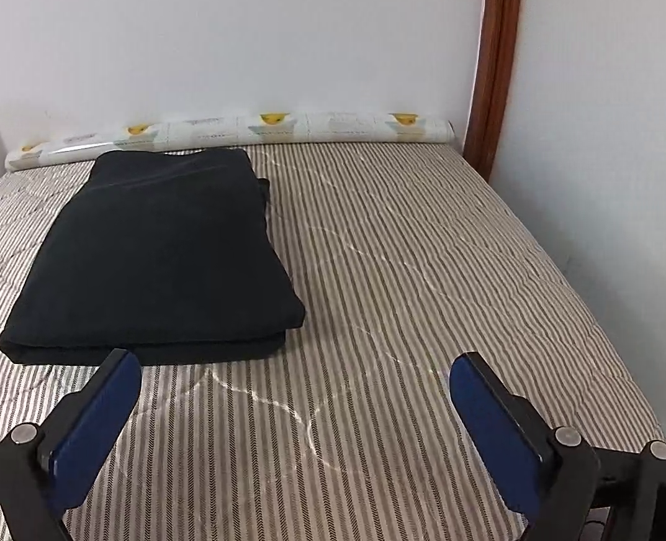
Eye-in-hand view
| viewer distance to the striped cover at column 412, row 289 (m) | 0.412 |
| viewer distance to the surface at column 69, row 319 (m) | 0.270 |
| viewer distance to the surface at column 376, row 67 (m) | 0.658 |
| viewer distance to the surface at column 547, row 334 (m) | 0.376 |
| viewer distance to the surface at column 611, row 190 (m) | 0.466 |
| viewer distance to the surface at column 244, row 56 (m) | 0.595 |
